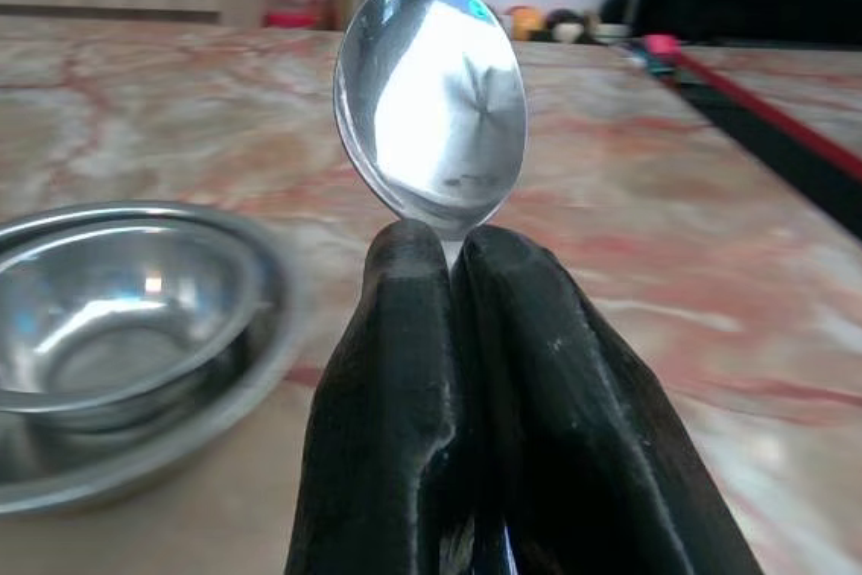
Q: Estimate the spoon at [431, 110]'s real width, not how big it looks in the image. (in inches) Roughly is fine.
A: 2 inches.
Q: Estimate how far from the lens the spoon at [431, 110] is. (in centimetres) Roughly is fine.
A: 12 centimetres.
